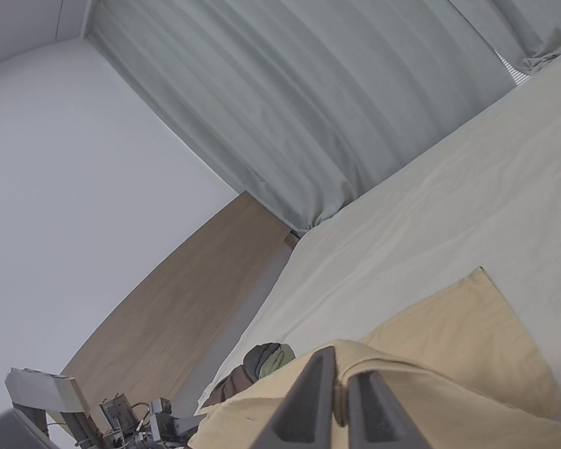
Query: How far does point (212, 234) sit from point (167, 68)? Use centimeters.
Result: That's roughly 106.4 centimeters.
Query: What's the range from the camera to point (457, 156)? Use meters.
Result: I'd estimate 0.604 meters.
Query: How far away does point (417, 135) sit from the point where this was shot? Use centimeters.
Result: Close to 90.8 centimeters.
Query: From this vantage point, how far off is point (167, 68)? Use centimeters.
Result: I'd say 129.1 centimeters.
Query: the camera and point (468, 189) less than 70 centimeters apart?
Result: yes
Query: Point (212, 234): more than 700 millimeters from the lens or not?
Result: yes
